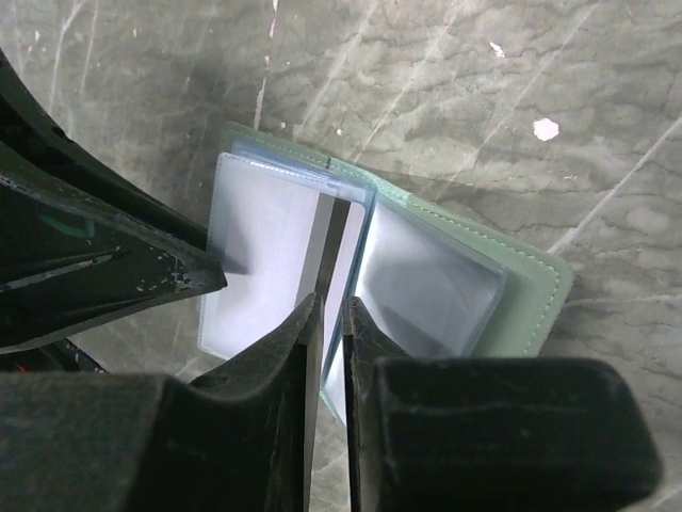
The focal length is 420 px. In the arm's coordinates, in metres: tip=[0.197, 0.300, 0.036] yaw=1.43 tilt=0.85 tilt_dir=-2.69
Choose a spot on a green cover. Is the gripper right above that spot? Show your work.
Green cover: at (538, 276)
Spot straight below the gripper: (367, 287)
Gap right in the image: about 0.061 m
Gap up in the image: about 0.012 m
Image right, in the arm's axes = (cos(yaw), sin(yaw)) = (cos(1.43), sin(1.43)) = (0.140, 0.990)
Image up, in the arm's axes = (-sin(yaw), cos(yaw)) = (-0.990, 0.140)
Move = gap right * image right + gap up * image up = 0.061 * (0.140, 0.990) + 0.012 * (-0.990, 0.140) = (-0.003, 0.062) m
Goal = tip + move = (0.197, 0.300) + (-0.003, 0.062) = (0.194, 0.362) m
Distance to move = sqrt((-0.003)^2 + 0.062^2) = 0.062 m
Lined up (within 0.02 m)? 0.062 >= 0.02, so no
